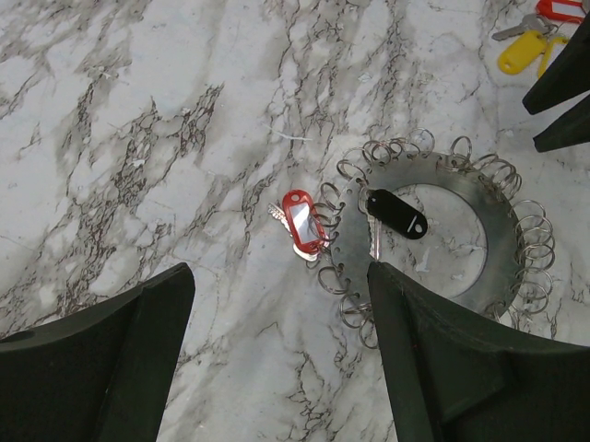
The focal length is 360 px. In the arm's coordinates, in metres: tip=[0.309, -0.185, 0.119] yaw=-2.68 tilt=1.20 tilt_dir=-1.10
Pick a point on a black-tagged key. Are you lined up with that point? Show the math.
Black-tagged key: pixel (398, 215)
Spot straight below the gripper: (290, 301)
Offset right in the image: about 0.078 m
Offset up in the image: about 0.058 m
Image right, in the arm's axes = (cos(yaw), sin(yaw)) = (cos(-2.68), sin(-2.68)) = (-0.895, -0.445)
Image up, in the arm's axes = (-sin(yaw), cos(yaw)) = (0.445, -0.895)
Move = offset right * image right + offset up * image up = 0.078 * (-0.895, -0.445) + 0.058 * (0.445, -0.895) = (-0.044, -0.087) m
New position = tip + move = (0.309, -0.185) + (-0.044, -0.087) = (0.265, -0.272) m
Distance to move = sqrt((-0.044)^2 + (-0.087)^2) = 0.097 m
Lined up (within 0.02 m)? 0.097 >= 0.02, so no
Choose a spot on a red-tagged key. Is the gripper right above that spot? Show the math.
Red-tagged key: pixel (306, 229)
Spot straight below the gripper: (290, 301)
Offset right in the image: about 0.012 m
Offset up in the image: about 0.050 m
Image right, in the arm's axes = (cos(yaw), sin(yaw)) = (cos(-2.68), sin(-2.68)) = (-0.895, -0.445)
Image up, in the arm's axes = (-sin(yaw), cos(yaw)) = (0.445, -0.895)
Move = offset right * image right + offset up * image up = 0.012 * (-0.895, -0.445) + 0.050 * (0.445, -0.895) = (0.012, -0.050) m
New position = tip + move = (0.309, -0.185) + (0.012, -0.050) = (0.321, -0.235) m
Distance to move = sqrt(0.012^2 + (-0.050)^2) = 0.051 m
Lined up (within 0.02 m)? 0.051 >= 0.02, so no
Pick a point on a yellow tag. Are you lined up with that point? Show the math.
Yellow tag: pixel (529, 45)
Spot straight below the gripper: (290, 301)
Offset right in the image: about 0.203 m
Offset up in the image: about 0.211 m
Image right, in the arm's axes = (cos(yaw), sin(yaw)) = (cos(-2.68), sin(-2.68)) = (-0.895, -0.445)
Image up, in the arm's axes = (-sin(yaw), cos(yaw)) = (0.445, -0.895)
Move = offset right * image right + offset up * image up = 0.203 * (-0.895, -0.445) + 0.211 * (0.445, -0.895) = (-0.088, -0.279) m
New position = tip + move = (0.309, -0.185) + (-0.088, -0.279) = (0.221, -0.464) m
Distance to move = sqrt((-0.088)^2 + (-0.279)^2) = 0.293 m
Lined up (within 0.02 m)? 0.293 >= 0.02, so no
